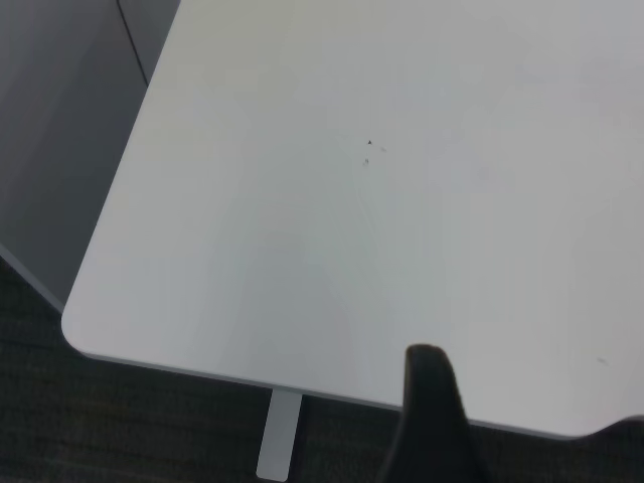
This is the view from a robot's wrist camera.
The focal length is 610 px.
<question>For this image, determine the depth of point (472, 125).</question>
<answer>57.6 centimetres</answer>
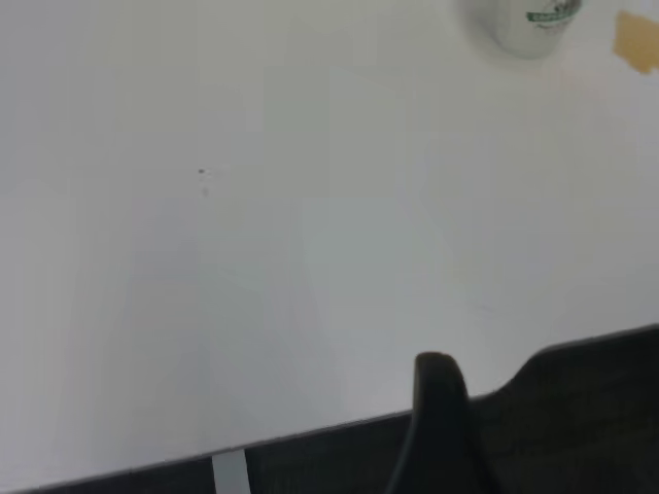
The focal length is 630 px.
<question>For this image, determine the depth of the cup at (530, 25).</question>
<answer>57.5 centimetres</answer>
